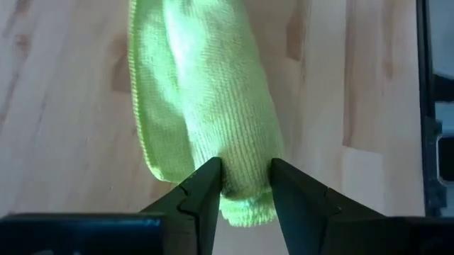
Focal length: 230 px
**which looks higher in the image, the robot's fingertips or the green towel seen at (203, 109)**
The green towel seen at (203, 109) is higher in the image.

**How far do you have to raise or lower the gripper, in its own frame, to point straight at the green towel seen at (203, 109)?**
The gripper should go 27 mm up.

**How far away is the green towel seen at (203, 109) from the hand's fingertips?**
36 mm, roughly.

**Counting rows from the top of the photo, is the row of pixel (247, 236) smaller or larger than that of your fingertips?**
The row number is larger for pixel (247, 236).

